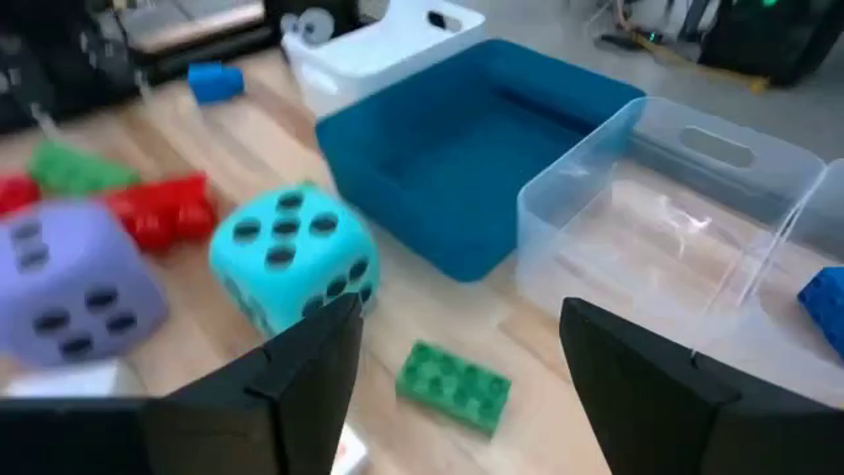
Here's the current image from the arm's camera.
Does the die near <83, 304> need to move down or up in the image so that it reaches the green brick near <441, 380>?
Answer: down
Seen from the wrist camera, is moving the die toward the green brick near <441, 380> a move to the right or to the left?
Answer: right
